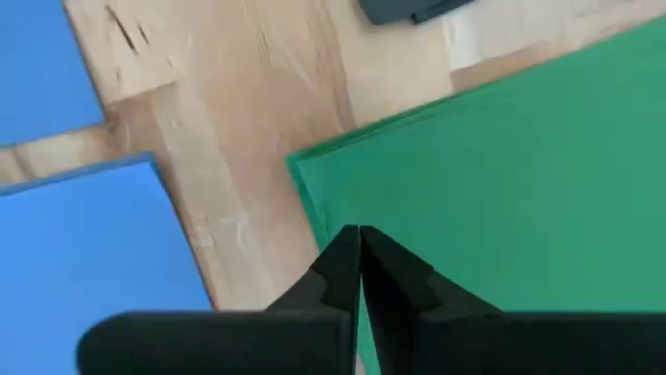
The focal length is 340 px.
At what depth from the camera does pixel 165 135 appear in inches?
4.78

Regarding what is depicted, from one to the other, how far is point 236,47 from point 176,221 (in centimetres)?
6.8

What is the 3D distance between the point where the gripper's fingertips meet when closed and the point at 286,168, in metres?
0.04

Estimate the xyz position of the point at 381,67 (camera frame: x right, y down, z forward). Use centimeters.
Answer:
(1.8, -4.3, 12.2)

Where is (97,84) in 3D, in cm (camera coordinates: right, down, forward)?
(-8.1, -3.6, 11.6)

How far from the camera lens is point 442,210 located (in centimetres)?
13.6

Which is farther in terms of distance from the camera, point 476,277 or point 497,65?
point 476,277

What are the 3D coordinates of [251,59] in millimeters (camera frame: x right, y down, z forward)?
(-28, -45, 118)

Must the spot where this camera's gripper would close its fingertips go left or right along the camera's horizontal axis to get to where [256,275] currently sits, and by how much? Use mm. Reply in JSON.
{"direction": "left", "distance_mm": 41}

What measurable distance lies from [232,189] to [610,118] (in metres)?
0.15

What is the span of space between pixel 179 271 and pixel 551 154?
0.16m

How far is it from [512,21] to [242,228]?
0.13 metres

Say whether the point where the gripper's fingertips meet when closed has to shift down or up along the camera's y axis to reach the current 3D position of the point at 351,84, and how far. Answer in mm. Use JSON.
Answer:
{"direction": "up", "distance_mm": 56}

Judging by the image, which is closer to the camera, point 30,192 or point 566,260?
point 30,192

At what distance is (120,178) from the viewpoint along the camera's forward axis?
0.12 m

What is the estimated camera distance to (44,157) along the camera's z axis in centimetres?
12.0

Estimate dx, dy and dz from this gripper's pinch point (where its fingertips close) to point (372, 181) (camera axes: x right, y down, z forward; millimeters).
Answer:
(5, -21, 22)

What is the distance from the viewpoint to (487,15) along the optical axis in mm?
120

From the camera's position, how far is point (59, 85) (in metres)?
0.11

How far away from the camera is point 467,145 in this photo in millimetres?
130

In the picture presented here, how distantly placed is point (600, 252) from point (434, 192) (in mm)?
83

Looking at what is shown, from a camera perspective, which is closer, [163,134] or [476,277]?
[163,134]

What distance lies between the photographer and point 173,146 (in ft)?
0.40

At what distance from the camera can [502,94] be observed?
0.13 m

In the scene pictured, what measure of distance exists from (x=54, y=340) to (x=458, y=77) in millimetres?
191
